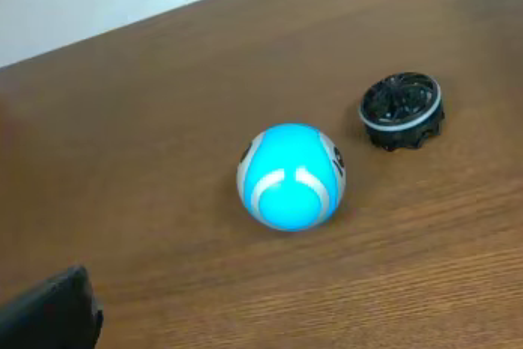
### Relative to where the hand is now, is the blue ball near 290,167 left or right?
Left.

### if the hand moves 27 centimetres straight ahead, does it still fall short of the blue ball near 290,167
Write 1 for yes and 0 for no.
0

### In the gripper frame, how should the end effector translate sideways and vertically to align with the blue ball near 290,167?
2.1 centimetres to the left, then 6.1 centimetres down.

